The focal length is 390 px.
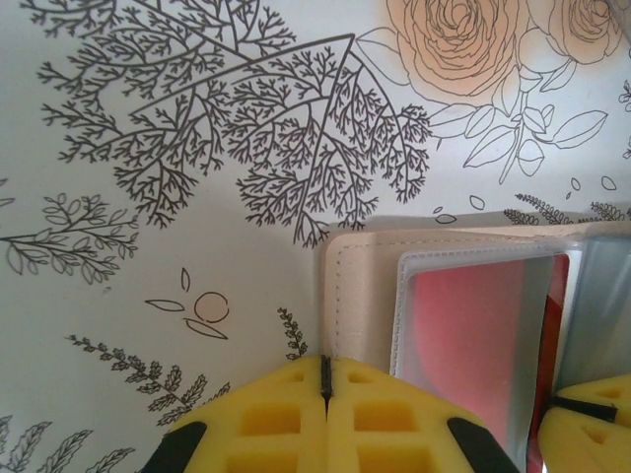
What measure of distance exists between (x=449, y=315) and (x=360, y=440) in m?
0.052

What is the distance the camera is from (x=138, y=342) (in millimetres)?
82

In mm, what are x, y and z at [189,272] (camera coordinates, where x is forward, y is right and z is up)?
(82, -28, -8)

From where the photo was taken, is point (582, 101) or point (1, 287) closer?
point (1, 287)

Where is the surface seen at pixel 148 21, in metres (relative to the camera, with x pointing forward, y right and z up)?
(0.073, -0.033, 0.041)

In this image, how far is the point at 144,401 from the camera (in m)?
0.084

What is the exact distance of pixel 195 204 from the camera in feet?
0.264

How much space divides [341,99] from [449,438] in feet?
0.228

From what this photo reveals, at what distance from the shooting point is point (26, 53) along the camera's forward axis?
6.8cm

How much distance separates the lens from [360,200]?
0.092m

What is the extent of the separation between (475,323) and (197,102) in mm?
89

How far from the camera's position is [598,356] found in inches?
4.81

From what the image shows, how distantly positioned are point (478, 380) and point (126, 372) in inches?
3.59

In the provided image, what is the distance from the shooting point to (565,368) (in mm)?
119

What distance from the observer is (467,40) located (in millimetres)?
93

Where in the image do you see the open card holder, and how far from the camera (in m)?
[350, 296], 0.093 m

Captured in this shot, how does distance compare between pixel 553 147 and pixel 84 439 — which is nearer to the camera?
pixel 84 439
